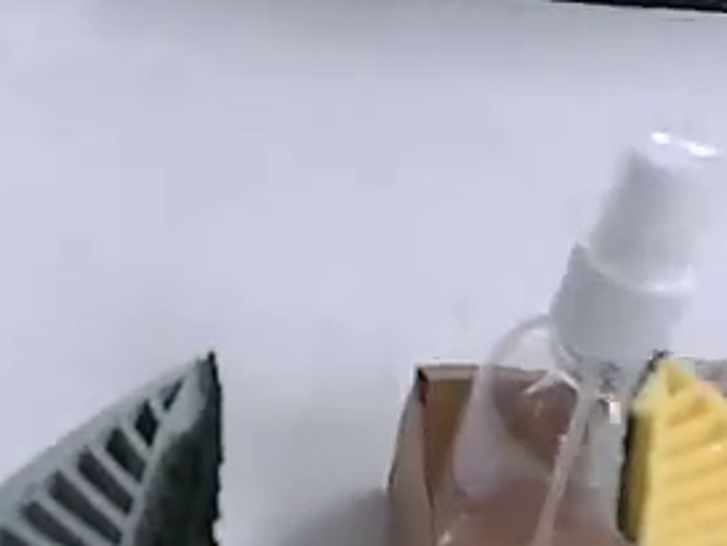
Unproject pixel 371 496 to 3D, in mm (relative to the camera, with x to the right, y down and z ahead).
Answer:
(2, 59, 328)

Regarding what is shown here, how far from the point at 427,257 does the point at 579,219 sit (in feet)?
0.188

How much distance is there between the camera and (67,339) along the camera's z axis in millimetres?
348

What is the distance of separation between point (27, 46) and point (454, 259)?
6.98 inches

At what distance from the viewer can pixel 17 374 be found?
0.337m

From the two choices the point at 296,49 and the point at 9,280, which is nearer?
the point at 9,280

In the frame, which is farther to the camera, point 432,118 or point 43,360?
point 432,118

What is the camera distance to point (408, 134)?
426 mm

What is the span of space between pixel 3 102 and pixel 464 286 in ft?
0.565

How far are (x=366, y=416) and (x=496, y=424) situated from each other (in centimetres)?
9.9

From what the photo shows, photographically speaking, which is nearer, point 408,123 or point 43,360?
point 43,360

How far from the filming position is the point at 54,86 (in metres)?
0.420

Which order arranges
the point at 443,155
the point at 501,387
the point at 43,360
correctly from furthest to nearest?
the point at 443,155
the point at 43,360
the point at 501,387

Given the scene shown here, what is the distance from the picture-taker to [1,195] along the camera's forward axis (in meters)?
0.382

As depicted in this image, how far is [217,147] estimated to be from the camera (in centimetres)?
40.9

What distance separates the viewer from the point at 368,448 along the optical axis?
1.107 feet

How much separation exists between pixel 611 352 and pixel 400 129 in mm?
209

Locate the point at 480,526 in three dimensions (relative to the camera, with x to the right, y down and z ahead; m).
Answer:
(0.025, 0.055, 0.271)

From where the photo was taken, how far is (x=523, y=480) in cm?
25.4

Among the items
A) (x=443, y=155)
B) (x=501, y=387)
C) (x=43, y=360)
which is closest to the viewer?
(x=501, y=387)

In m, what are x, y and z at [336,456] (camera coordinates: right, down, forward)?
(-0.007, 0.050, 0.334)

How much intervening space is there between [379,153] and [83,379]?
13.6 cm

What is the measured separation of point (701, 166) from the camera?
215 millimetres
